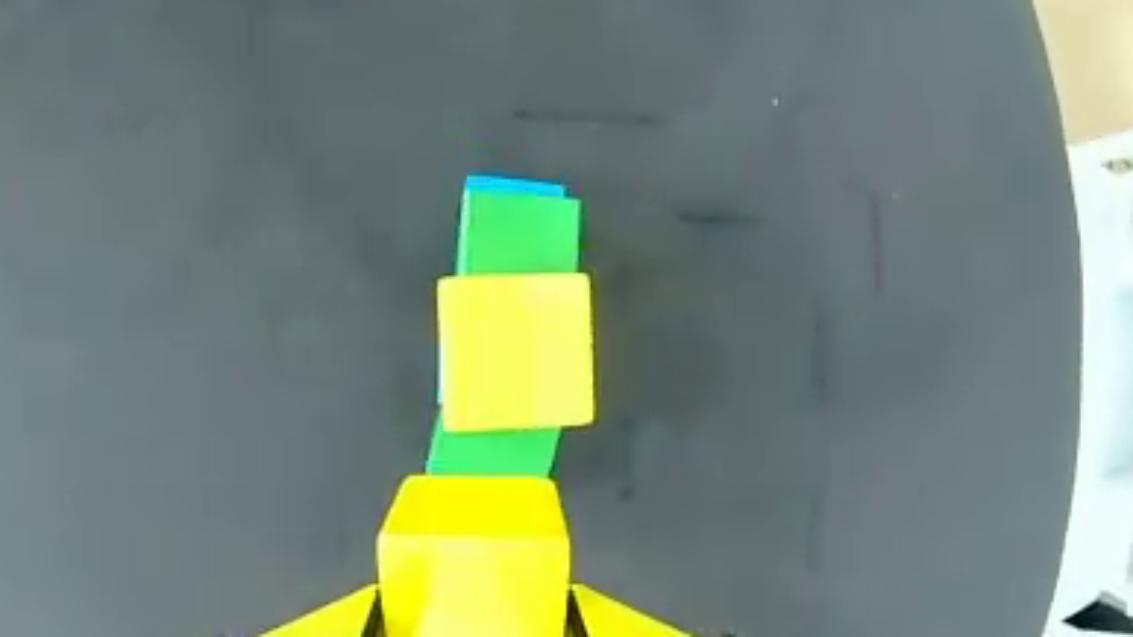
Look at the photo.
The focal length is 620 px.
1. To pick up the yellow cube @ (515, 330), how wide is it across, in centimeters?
I'd say 2.9 cm.
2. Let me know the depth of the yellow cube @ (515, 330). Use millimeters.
Approximately 119 mm.
